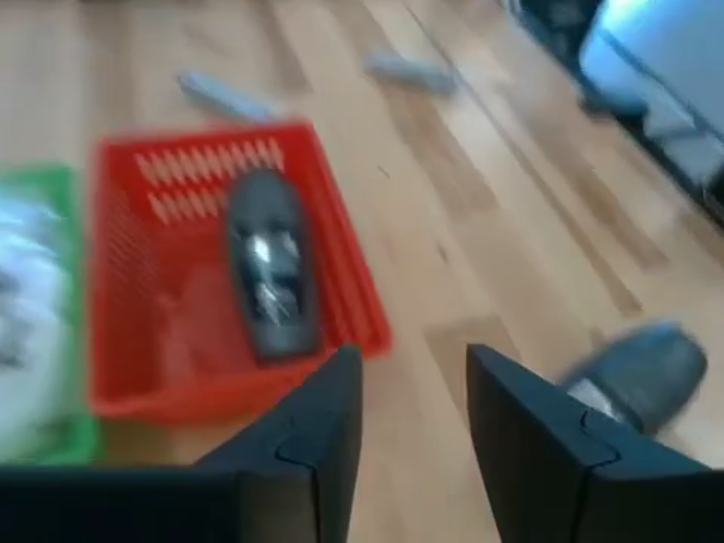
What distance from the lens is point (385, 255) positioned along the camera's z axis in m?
0.298

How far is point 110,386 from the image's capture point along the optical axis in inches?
7.25

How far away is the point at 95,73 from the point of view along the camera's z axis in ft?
1.289

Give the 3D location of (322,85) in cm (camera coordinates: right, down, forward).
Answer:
(-3.3, -15.3, 40.4)

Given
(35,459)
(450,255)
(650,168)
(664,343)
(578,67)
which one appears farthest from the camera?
(578,67)

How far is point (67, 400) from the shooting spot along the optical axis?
0.615 ft

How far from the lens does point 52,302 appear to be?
193 millimetres

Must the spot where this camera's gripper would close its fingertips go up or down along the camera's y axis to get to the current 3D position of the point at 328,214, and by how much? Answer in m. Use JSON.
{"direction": "up", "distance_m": 0.050}

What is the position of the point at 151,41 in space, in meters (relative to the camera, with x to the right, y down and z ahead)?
(-0.182, -0.199, 0.427)

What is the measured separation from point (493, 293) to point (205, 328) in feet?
0.534

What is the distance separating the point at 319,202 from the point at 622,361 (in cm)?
16.9

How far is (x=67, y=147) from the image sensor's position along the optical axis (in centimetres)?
33.8

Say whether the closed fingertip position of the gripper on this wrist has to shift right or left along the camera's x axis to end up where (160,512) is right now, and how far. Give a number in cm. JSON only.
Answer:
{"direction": "left", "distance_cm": 2.8}

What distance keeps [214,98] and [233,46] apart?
91 mm

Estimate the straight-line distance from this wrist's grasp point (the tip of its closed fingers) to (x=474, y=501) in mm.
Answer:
139

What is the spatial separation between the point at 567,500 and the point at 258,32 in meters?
0.473

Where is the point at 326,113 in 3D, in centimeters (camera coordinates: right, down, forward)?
(-2.7, -12.2, 38.0)

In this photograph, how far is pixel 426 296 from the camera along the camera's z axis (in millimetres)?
281

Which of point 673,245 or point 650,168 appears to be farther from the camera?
point 650,168

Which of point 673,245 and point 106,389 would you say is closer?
point 106,389

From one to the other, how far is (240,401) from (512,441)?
15.9cm

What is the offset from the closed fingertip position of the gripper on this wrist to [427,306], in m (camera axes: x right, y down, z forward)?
(0.024, 0.000, 0.168)

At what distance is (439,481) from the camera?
8.63 inches

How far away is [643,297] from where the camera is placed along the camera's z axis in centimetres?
28.9

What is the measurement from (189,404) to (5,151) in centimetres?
25.7

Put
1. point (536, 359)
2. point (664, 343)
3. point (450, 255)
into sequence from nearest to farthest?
point (664, 343) → point (536, 359) → point (450, 255)

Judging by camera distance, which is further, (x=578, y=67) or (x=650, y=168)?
(x=578, y=67)
